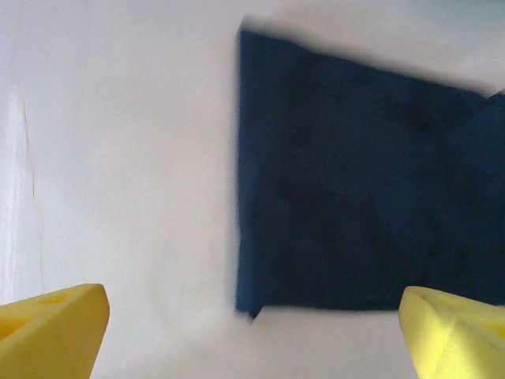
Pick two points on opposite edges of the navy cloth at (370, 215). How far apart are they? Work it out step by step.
True size: about 25.7 cm
Edges: (370, 310), (372, 68)
Apparent size = sqrt((372 - 370)^2 + (310 - 68)^2) = 242 px
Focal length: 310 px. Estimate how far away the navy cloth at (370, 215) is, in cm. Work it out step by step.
Distance from the camera = focal length * true size / apparent size = 310 * 25.7 / 242 = 32.9 cm
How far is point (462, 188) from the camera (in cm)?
34.4
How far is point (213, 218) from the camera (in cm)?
27.7
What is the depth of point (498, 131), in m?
0.367
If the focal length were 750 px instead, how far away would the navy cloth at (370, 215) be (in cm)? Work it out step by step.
Distance from the camera = focal length * true size / apparent size = 750 * 25.7 / 242 = 79.6 cm
